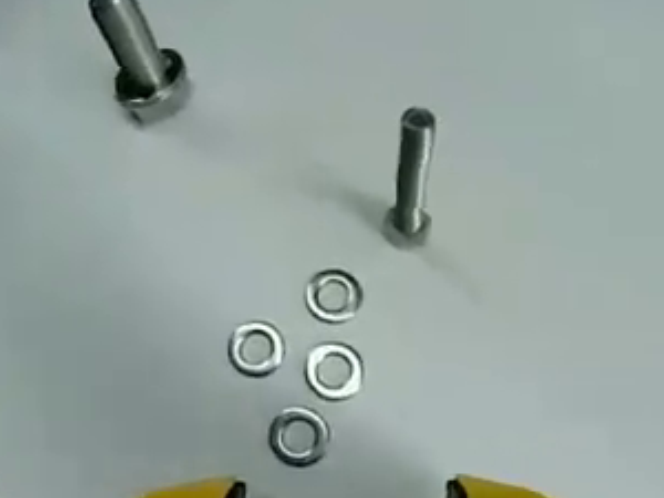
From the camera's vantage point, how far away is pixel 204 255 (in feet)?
0.57

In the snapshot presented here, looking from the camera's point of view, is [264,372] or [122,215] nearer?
[264,372]

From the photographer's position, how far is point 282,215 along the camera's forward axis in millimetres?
180

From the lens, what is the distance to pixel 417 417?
144 mm

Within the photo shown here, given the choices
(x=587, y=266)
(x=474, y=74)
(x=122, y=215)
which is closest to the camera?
(x=587, y=266)

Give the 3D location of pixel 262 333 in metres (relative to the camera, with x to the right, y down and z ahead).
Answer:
(-0.024, 0.029, 0.160)

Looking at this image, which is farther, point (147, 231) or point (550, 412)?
point (147, 231)

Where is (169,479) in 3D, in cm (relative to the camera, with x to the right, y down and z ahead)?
(-5.6, 7.8, 13.9)

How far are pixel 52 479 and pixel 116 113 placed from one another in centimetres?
17.3

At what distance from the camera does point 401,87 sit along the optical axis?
0.675 ft

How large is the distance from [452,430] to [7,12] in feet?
1.43

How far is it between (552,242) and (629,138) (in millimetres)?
81

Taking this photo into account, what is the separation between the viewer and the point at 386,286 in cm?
16.5

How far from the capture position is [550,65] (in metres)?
0.21

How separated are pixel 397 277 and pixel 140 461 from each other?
0.11m

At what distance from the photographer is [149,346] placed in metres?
0.16

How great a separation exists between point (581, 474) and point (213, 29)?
0.27 meters

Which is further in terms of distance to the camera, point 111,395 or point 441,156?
point 441,156

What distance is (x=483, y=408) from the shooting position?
14.4 centimetres

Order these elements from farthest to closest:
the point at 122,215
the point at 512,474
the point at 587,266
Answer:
1. the point at 122,215
2. the point at 587,266
3. the point at 512,474

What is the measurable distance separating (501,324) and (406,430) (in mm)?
50

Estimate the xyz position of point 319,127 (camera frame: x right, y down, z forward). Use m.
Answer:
(-0.005, -0.053, 0.198)

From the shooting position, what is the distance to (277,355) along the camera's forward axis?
0.16m
